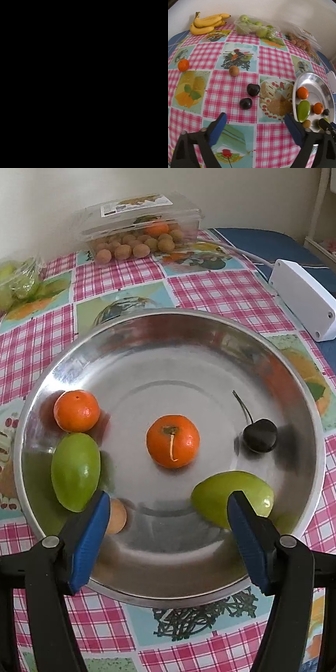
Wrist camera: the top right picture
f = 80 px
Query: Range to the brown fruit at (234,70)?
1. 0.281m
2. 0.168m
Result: 2
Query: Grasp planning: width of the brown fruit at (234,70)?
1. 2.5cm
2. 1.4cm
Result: 1
